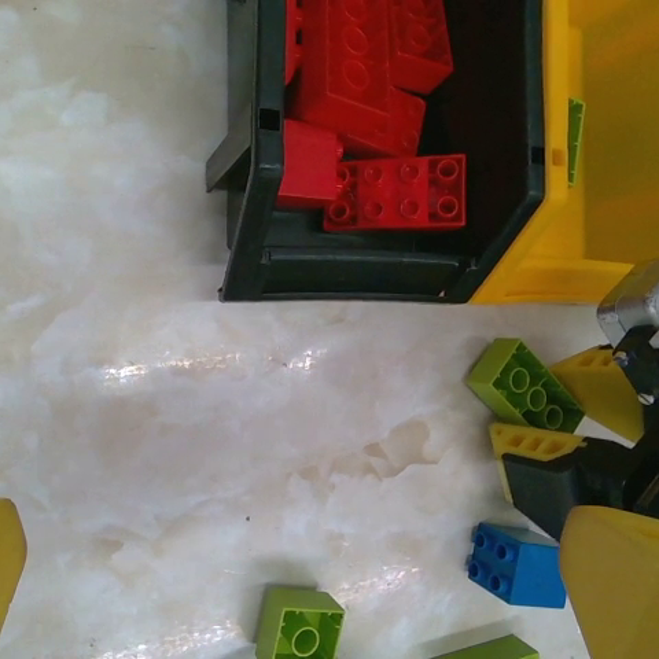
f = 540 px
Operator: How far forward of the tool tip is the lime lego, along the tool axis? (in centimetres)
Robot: about 8.8 centimeters
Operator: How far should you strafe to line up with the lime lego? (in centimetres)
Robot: right: 0.4 centimeters
